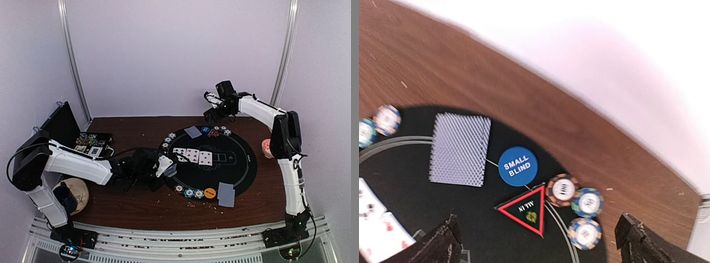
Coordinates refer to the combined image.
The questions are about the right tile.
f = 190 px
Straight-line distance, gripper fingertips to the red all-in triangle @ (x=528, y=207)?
12.2 centimeters
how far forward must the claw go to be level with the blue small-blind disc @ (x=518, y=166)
12.5 centimeters
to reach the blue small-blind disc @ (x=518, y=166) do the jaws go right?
no
